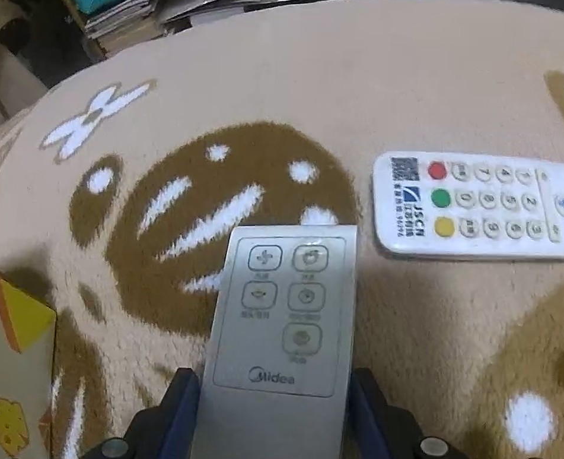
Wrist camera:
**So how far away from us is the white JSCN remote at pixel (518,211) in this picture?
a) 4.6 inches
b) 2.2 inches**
a

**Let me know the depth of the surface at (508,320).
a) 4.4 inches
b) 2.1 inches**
a

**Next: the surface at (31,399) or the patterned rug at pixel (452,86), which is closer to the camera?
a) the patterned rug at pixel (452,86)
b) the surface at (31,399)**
b

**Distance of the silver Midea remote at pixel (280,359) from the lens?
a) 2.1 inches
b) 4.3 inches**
b

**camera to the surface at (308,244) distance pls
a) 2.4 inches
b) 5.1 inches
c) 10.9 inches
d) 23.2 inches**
b

